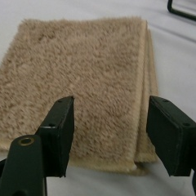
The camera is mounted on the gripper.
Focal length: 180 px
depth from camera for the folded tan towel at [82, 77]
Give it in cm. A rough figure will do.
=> roughly 13 cm
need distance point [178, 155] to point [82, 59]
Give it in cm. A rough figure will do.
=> roughly 11 cm
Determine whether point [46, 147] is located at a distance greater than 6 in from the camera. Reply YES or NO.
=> NO
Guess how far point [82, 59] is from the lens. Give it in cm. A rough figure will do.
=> roughly 15 cm
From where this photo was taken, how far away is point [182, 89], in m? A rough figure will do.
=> roughly 0.14 m
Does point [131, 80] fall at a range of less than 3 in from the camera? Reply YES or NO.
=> NO
